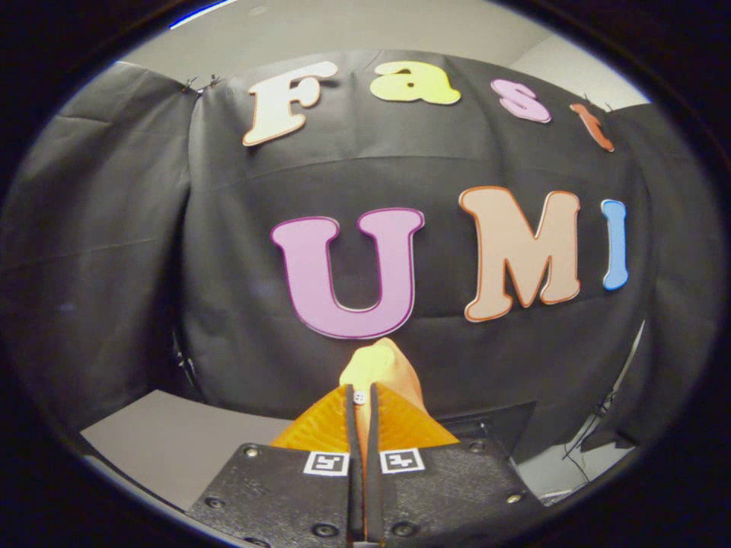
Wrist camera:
> Less than 0.29 metres from the camera: is that where the spot at pixel (199, 281) is?
No.
> How far is it from the spot at pixel (327, 103) over to the spot at pixel (199, 355) (metres)?
0.796 metres.
> Which has the larger distance to the camera, the spot at pixel (199, 355) or the spot at pixel (521, 414)?
The spot at pixel (199, 355).
